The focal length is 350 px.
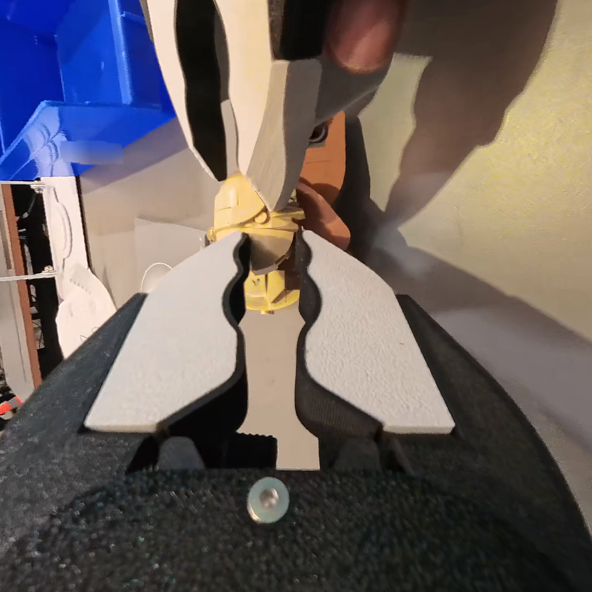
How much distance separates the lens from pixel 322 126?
167 mm

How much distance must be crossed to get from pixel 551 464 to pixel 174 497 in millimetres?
61

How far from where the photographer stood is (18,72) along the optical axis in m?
0.38

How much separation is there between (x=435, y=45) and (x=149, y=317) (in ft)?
0.55

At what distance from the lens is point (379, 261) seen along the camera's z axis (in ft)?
0.62

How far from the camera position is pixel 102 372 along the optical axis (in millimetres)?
71

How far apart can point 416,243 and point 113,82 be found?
0.35m

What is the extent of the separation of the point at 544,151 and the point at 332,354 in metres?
0.12

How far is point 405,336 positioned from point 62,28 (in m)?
0.56

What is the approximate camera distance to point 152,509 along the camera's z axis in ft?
0.16

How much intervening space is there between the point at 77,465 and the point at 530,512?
2.78 inches

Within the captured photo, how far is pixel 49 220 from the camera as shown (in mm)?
549

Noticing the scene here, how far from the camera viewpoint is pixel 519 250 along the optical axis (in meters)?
0.15

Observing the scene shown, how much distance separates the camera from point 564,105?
0.13m

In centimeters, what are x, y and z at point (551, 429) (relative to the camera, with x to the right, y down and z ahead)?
(10.5, 5.4, 15.6)

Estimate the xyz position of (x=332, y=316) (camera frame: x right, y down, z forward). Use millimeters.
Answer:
(9, 5, 88)

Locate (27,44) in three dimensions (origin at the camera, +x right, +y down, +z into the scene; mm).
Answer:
(-340, -318, 387)

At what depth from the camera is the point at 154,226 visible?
32.9 cm
